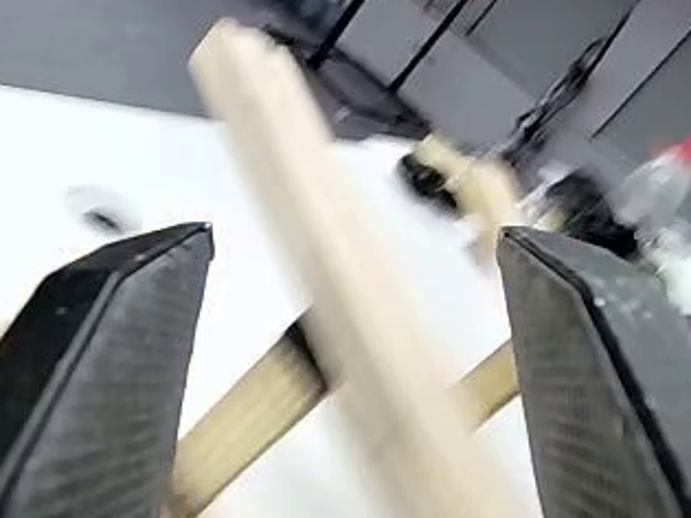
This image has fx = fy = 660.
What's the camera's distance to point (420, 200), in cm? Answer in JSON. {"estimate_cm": 95.4}
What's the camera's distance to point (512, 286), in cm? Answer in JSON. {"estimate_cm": 9.1}
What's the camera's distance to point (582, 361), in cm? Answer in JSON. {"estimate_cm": 6.5}
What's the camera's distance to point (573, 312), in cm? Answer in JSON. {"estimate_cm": 6.8}
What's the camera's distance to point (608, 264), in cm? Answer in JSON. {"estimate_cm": 7.5}
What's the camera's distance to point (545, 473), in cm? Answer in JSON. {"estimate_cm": 7.7}
